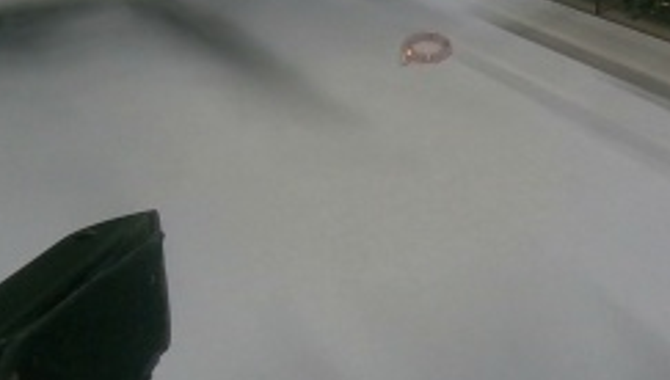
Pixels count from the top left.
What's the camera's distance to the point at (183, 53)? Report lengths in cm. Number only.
35.0
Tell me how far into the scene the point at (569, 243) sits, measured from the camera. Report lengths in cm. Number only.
19.1
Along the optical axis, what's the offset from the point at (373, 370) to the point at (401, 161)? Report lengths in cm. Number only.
7.1
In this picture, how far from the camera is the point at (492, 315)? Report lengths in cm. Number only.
17.6
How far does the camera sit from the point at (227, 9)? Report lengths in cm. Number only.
39.0
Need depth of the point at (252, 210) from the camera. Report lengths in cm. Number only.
23.3
